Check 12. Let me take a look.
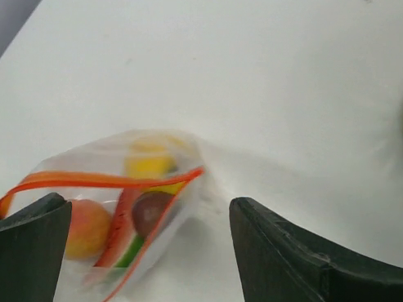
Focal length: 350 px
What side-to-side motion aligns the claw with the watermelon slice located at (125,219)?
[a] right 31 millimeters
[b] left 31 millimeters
b
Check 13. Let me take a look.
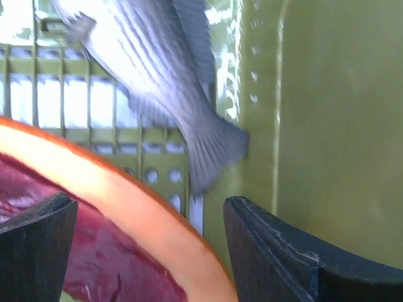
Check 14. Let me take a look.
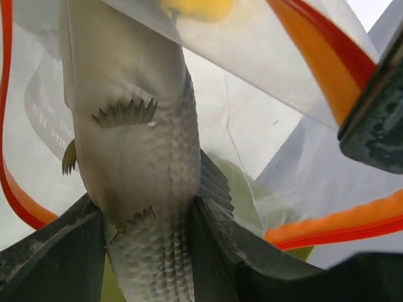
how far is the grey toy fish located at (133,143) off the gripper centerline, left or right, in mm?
left 4 millimeters
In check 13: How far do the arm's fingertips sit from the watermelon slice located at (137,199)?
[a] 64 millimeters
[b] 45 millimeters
b
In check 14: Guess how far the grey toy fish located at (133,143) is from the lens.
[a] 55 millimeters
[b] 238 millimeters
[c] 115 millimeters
c
